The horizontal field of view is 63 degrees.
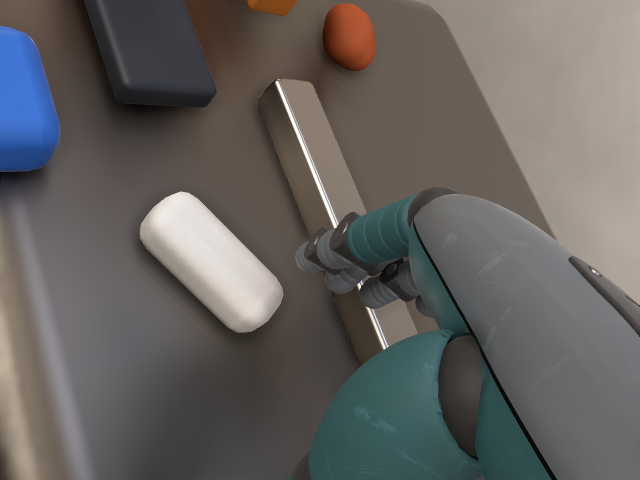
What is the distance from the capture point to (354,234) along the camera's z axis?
0.173 metres

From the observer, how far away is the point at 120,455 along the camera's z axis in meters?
0.194

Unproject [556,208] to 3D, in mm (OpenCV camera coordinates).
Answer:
(485, -65, 1078)

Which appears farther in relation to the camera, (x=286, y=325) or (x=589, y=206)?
(x=589, y=206)

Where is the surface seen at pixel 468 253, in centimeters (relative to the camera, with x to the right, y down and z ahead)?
(3.1, 0.3, 11.0)

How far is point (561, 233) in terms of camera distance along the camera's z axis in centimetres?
107.7

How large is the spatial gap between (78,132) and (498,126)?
401mm

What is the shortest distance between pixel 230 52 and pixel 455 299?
0.264 metres

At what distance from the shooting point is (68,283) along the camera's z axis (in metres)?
0.208

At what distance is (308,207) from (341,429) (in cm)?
19.4

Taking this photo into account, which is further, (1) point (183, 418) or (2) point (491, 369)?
(1) point (183, 418)

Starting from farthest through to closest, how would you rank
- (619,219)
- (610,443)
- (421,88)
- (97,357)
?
(619,219)
(421,88)
(97,357)
(610,443)

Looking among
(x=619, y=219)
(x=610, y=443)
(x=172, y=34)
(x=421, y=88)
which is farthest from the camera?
(x=619, y=219)

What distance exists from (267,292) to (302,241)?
0.069 m

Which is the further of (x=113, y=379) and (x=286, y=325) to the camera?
(x=286, y=325)

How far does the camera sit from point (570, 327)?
85mm

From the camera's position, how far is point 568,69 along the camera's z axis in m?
1.029

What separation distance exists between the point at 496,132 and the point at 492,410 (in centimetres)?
45.7

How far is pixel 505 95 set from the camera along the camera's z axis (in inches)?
44.39

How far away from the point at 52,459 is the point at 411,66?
39.2 cm

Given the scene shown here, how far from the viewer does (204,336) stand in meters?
0.234

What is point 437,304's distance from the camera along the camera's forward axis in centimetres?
11.2

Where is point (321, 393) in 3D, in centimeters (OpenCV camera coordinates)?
(0.1, 7.5, 25.8)
